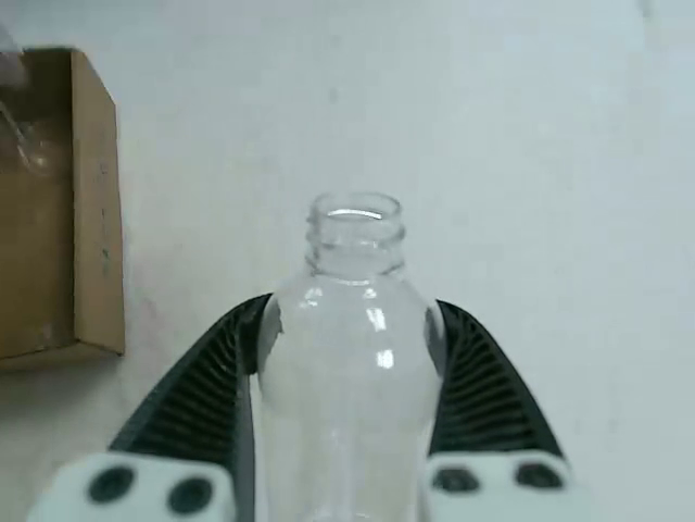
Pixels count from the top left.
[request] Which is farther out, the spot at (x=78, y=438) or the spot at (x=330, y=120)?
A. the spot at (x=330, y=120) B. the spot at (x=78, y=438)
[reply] A. the spot at (x=330, y=120)
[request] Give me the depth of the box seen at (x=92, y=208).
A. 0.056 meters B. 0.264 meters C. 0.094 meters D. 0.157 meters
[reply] B. 0.264 meters
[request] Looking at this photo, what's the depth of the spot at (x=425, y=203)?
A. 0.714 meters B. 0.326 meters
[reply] B. 0.326 meters
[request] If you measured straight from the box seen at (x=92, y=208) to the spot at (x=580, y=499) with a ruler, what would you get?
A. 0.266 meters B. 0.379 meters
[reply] A. 0.266 meters
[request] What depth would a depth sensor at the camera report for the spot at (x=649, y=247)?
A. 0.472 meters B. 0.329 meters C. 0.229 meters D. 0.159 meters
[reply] B. 0.329 meters
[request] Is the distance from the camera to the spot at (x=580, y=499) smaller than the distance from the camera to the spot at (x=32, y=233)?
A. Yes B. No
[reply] A. Yes
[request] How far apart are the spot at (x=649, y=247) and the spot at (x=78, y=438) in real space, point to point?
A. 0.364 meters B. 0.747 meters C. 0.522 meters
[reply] A. 0.364 meters
